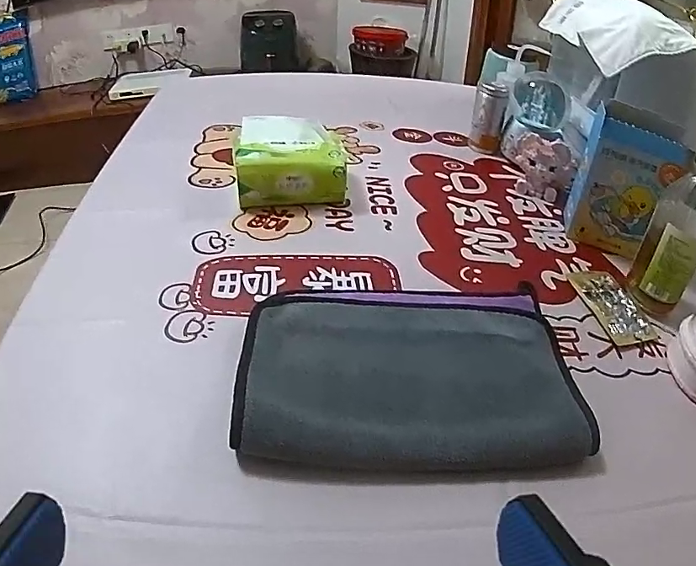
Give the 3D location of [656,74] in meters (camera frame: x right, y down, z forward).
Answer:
(0.449, -0.311, 0.607)

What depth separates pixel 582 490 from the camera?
370mm

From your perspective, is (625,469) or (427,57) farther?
(427,57)

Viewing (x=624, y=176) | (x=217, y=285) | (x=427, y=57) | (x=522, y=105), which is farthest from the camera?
(x=427, y=57)

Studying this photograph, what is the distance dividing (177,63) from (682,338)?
7.530 ft

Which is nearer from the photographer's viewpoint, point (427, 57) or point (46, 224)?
point (46, 224)

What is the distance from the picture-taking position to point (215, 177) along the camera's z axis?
27.16 inches

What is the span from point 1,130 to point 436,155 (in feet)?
6.716

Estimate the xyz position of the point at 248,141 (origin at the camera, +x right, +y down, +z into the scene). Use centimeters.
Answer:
(-11.9, -17.9, 62.1)

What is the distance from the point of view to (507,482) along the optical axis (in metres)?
0.372

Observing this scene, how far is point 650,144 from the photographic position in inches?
20.88

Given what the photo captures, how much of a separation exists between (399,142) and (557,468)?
570mm

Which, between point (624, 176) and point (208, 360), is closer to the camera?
point (208, 360)

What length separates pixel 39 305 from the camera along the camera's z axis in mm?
480

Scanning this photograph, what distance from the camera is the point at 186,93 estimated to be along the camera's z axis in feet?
3.109

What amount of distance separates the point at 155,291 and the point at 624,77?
0.682 meters

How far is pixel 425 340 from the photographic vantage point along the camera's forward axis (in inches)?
18.38

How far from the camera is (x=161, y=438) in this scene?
377mm

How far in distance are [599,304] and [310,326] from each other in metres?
0.327

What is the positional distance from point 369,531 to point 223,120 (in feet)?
2.355

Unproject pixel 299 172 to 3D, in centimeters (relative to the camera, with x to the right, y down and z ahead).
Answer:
(-5.6, -13.3, 60.8)

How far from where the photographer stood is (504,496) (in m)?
0.363

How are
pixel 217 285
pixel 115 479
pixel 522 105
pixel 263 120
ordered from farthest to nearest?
1. pixel 522 105
2. pixel 263 120
3. pixel 217 285
4. pixel 115 479
